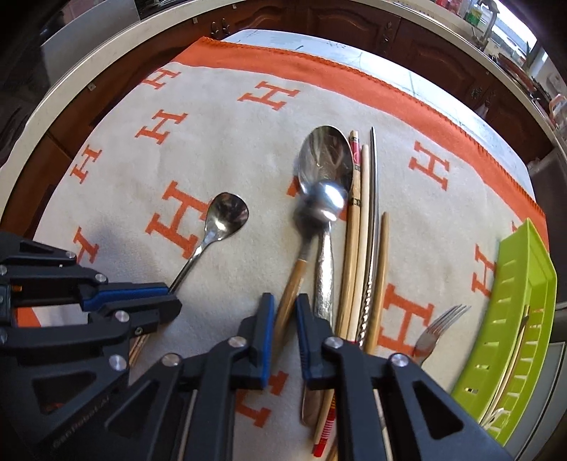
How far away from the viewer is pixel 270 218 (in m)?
0.142

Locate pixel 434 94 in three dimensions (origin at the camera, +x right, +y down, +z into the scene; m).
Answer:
(0.244, -0.243, 0.222)

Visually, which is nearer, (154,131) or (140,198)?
(140,198)

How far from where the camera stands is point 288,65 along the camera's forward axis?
20.3cm

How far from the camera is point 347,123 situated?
0.171 metres

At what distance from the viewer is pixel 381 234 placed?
0.140m

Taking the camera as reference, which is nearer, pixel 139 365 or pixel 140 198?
pixel 139 365

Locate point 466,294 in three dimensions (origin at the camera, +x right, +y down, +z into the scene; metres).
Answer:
(0.152, 0.042, 0.129)

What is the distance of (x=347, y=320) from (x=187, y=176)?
5.99 inches

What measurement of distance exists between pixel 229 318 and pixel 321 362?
0.069 metres

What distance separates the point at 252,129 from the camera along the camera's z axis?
165 mm

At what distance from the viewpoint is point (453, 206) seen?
15.1 cm

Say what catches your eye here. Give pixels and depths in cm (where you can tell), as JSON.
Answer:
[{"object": "chopsticks", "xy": [358, 227], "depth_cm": 13.8}, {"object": "green tray", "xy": [514, 291]}, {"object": "big steel spoon", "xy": [324, 167], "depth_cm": 13.7}, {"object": "fork", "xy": [439, 326], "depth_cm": 11.9}, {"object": "orange-and-cream cloth", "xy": [220, 142], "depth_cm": 16.1}]

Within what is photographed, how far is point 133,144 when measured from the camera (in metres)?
0.162

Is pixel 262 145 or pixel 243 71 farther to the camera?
pixel 243 71

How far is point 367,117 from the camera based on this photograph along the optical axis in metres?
0.176

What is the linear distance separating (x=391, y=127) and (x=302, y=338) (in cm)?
20.5

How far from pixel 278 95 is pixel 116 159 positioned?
0.177 metres
